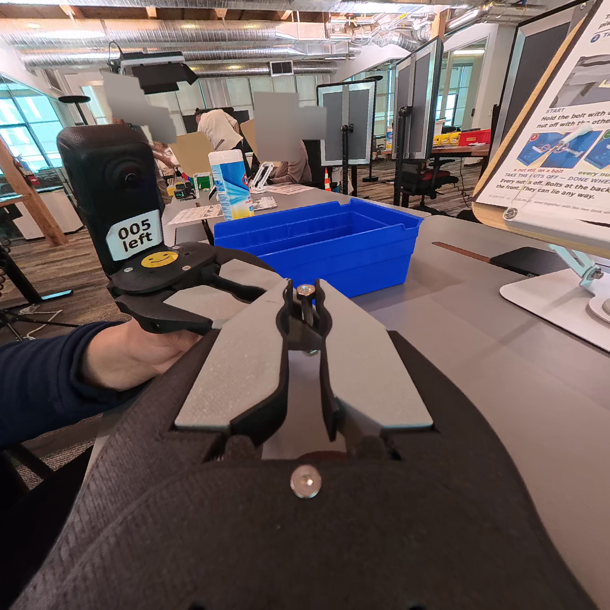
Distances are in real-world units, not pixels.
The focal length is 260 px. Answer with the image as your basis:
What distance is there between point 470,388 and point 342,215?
39.5cm

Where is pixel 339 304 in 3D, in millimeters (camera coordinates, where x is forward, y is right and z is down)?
(110, 15, 0)

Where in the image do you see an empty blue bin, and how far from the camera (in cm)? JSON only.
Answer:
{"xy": [330, 264], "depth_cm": 34.1}

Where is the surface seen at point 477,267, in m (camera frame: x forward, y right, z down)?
(0.432, 0.291, -0.064)

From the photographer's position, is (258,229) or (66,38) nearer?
(258,229)

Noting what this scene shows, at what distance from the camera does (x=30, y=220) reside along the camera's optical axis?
165.62 inches

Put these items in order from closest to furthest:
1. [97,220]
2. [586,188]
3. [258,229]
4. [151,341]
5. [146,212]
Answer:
[97,220] < [146,212] < [151,341] < [586,188] < [258,229]

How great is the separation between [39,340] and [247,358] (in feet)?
1.06

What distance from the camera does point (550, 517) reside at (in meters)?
0.16

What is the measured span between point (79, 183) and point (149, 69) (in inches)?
59.21

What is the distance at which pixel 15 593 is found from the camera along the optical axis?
0.23 metres

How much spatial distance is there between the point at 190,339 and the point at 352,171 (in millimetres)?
4735

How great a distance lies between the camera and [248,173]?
6.146 ft

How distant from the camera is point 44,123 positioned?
494.5cm

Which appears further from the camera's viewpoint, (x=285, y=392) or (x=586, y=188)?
(x=586, y=188)

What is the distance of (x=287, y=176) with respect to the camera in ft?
6.08

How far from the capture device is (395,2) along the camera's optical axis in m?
3.87

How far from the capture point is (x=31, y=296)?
2290 millimetres

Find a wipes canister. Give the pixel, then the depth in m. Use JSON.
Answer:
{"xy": [231, 185], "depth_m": 0.653}
